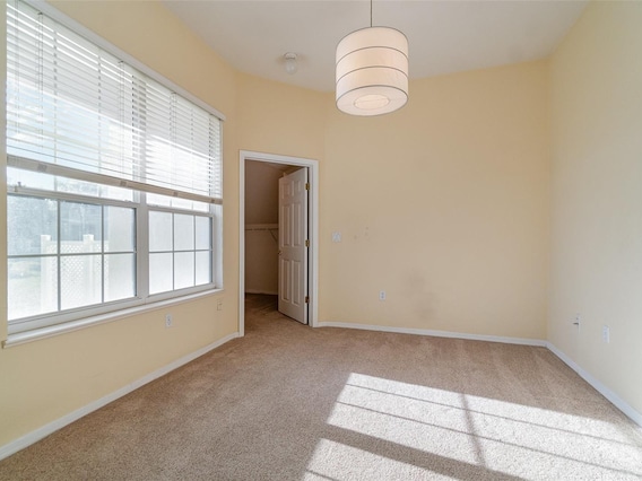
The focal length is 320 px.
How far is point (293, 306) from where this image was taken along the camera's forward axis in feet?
14.9

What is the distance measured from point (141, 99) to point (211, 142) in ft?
2.86

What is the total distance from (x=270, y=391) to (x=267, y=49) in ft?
10.5

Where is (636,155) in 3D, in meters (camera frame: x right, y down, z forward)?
(2.00, -0.54, 2.01)

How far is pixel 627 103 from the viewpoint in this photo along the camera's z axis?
2087 millimetres

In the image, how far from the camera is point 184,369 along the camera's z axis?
276 cm

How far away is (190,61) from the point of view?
9.73 feet

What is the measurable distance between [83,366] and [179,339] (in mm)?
853

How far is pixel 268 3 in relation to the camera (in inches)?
103

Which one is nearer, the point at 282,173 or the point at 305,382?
the point at 305,382

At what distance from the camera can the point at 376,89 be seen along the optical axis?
179 centimetres

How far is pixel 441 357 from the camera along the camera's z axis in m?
3.08

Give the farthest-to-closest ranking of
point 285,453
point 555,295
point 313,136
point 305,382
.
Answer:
point 313,136 > point 555,295 > point 305,382 > point 285,453

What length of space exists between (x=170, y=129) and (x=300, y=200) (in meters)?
1.89

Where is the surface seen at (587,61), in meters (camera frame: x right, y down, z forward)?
(2.18, -1.47, 2.60)

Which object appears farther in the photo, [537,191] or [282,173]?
[282,173]

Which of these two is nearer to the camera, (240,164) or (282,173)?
(240,164)

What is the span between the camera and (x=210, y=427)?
1.92 m

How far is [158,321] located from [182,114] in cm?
184

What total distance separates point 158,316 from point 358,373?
1734 millimetres

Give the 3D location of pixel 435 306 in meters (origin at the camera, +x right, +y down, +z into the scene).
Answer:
(1.36, 0.79, 3.78)

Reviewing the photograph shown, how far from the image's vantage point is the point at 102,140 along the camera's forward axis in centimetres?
219

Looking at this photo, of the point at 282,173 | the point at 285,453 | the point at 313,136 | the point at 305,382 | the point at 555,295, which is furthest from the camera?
the point at 282,173
